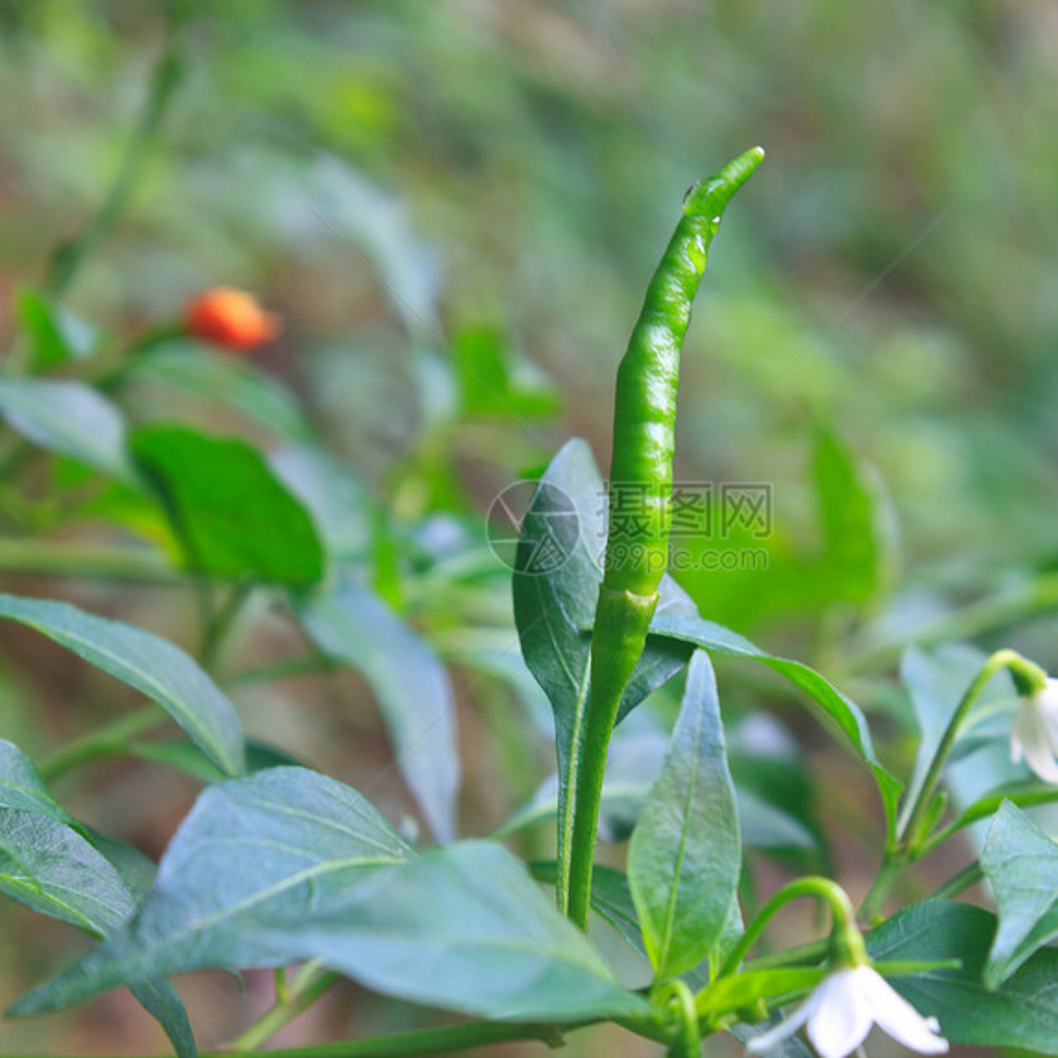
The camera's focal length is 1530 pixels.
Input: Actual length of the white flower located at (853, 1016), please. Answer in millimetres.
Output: 19
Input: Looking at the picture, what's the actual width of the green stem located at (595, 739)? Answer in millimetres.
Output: 3
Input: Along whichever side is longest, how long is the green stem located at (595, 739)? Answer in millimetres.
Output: 36
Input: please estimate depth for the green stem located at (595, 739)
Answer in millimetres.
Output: 169
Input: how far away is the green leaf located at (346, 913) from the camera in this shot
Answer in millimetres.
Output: 130
